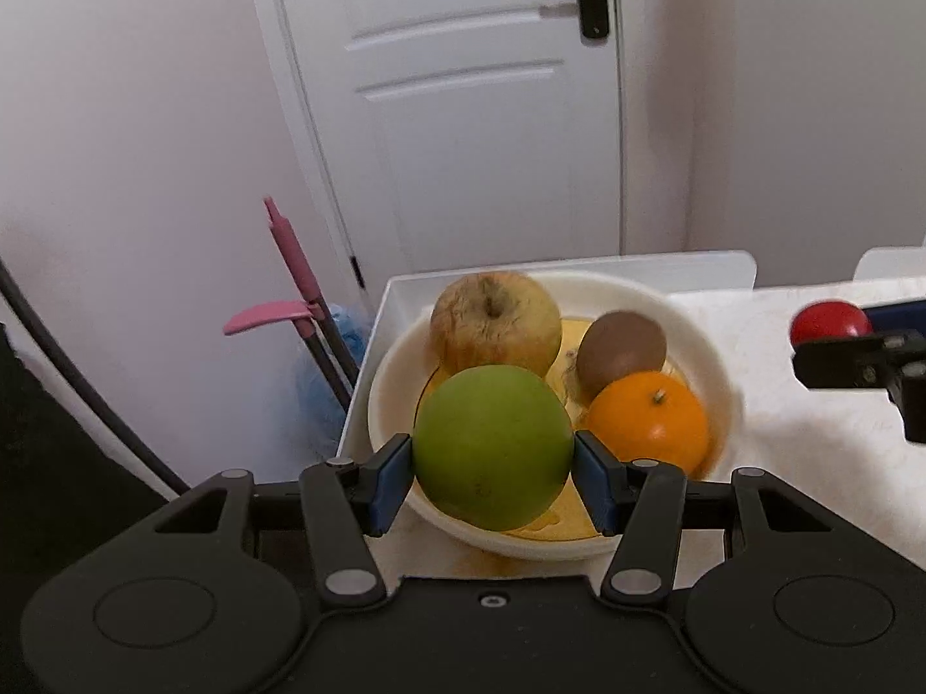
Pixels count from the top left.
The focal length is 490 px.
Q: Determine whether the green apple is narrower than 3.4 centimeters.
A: nope
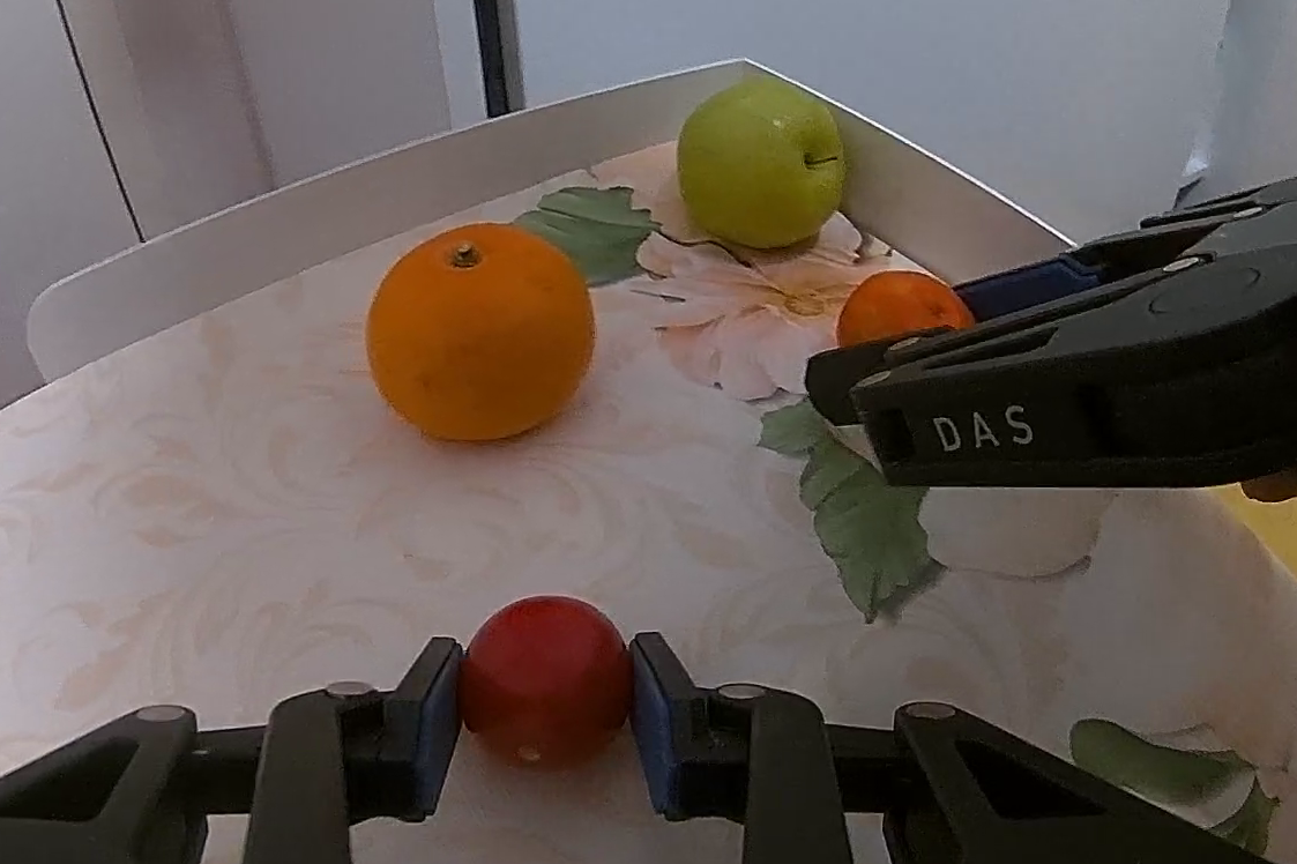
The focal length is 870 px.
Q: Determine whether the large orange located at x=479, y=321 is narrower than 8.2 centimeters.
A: yep
